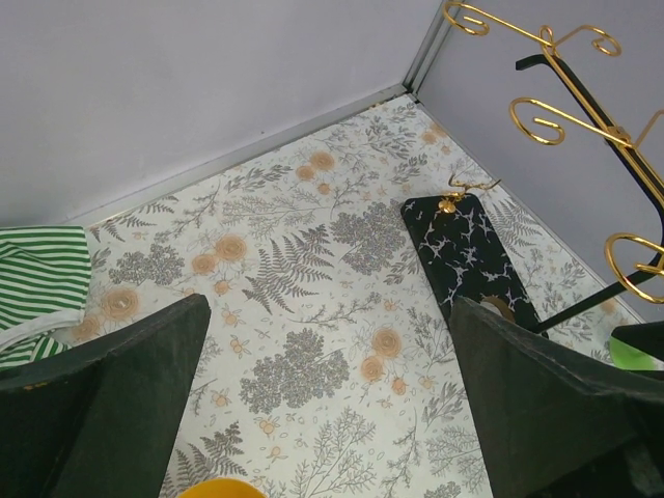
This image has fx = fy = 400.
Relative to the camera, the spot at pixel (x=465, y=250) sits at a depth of 603 millimeters.
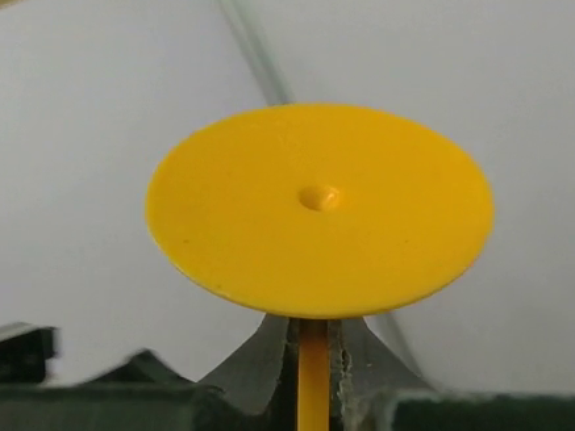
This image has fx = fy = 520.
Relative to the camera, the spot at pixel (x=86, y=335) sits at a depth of 771 millimeters.
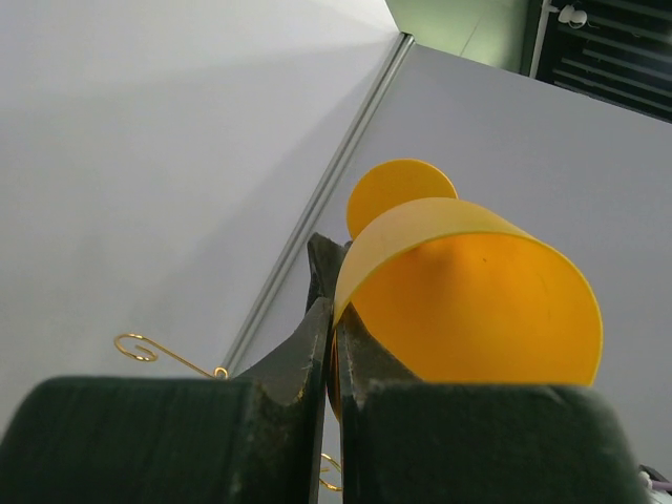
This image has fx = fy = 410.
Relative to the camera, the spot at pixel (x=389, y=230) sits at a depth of 142 millimeters.
